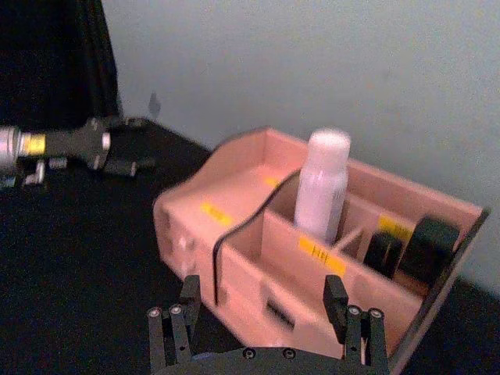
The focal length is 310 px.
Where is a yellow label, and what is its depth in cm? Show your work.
Position in the image: (308, 246)
Opposite edges: (299, 239), (345, 272)
Span in the image = sqrt((345 - 299)**2 + (272 - 239)**2) = 57 px
Real span ~ 4.9 cm
Distance = focal length * real span / span in the image = 310 * 4.9 / 57 = 26.6 cm
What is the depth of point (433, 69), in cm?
34.1
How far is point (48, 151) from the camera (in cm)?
35.4
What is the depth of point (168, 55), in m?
0.706
